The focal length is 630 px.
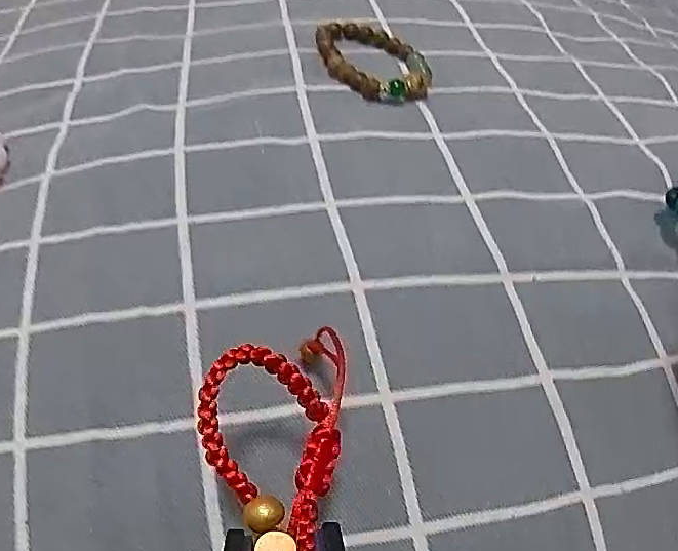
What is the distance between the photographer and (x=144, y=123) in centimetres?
23.8

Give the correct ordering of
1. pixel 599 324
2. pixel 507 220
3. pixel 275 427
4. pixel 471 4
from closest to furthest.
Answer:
pixel 275 427, pixel 599 324, pixel 507 220, pixel 471 4

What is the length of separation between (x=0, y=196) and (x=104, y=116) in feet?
0.187

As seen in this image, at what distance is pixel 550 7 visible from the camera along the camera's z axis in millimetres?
365

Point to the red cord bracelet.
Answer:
(275, 426)

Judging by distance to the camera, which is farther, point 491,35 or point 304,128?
point 491,35

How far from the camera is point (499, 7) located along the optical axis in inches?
13.84

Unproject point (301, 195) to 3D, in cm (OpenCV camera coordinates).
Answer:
(-1.3, -2.7, 21.5)

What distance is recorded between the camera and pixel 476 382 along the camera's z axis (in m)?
0.174

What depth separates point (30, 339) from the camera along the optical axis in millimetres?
166

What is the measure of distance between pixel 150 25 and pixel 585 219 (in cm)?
23.1

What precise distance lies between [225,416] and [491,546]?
76 millimetres

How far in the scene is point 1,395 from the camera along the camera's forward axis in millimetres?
154

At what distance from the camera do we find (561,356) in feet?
0.601

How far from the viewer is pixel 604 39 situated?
1.115 feet

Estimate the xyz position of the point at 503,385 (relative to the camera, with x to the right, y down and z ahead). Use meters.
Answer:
(0.047, 0.030, 0.174)

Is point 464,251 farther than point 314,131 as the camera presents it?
No

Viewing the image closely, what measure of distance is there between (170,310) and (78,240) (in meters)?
0.045
